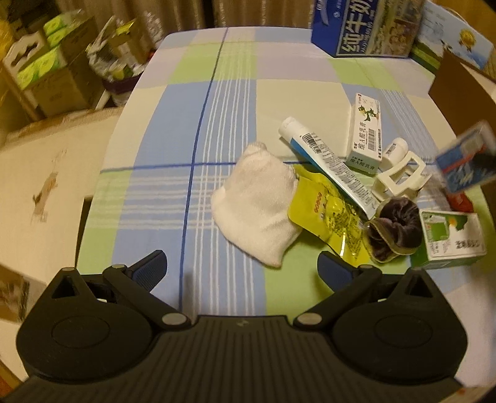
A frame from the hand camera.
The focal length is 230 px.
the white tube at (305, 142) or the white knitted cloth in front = The white knitted cloth.
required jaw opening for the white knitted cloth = 7.9 cm.
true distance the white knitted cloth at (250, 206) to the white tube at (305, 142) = 9.8 cm.
